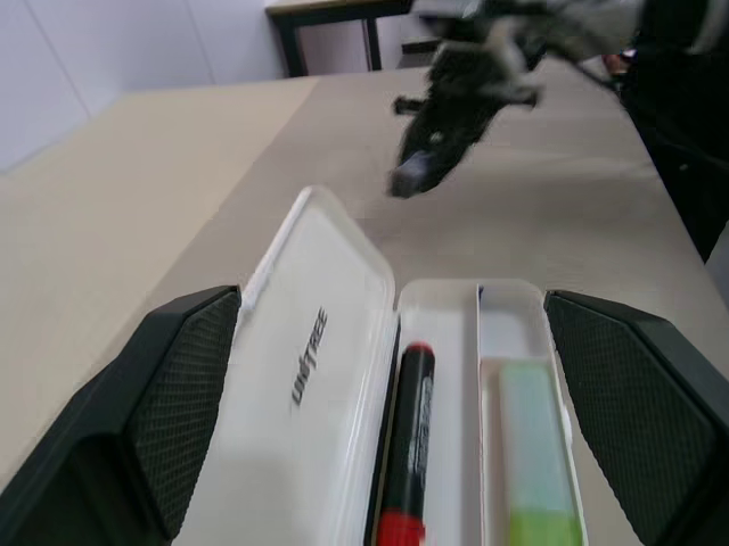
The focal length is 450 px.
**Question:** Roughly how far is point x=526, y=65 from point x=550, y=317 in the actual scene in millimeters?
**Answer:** Around 253mm.

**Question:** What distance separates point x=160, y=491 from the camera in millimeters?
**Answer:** Around 63mm.

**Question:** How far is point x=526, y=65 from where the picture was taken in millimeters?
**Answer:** Around 295mm.

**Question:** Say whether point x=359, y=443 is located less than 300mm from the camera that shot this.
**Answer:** Yes.

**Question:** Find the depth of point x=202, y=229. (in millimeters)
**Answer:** Around 416mm.

